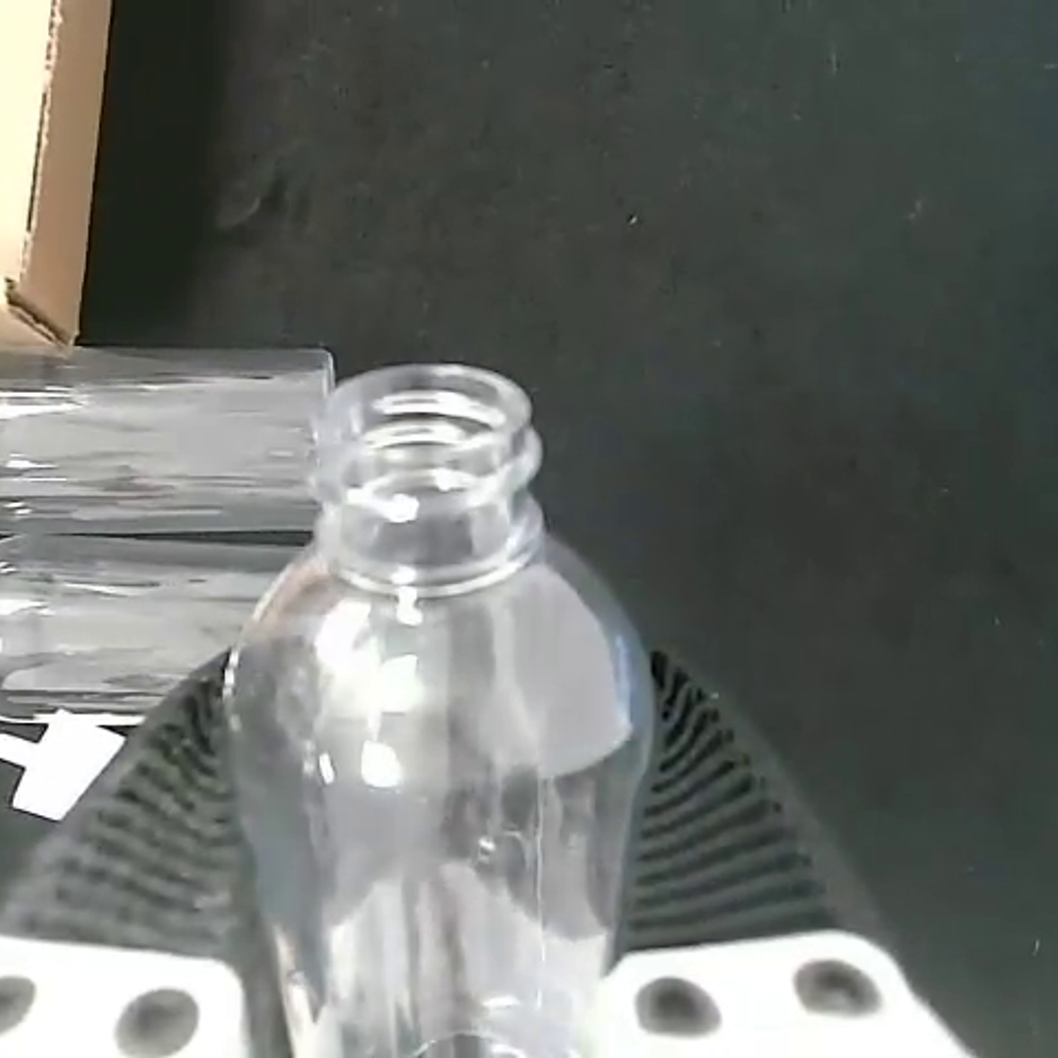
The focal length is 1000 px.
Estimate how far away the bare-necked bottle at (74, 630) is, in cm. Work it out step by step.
True size ~ 3.8 cm
Edges: (73, 709), (76, 537)
Apparent size = sqrt((76 - 73)**2 + (709 - 537)**2) = 172 px
Depth = focal length * true size / apparent size = 1000 * 3.8 / 172 = 22.1 cm
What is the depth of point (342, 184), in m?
0.253
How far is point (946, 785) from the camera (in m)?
0.279
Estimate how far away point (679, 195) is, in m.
0.265
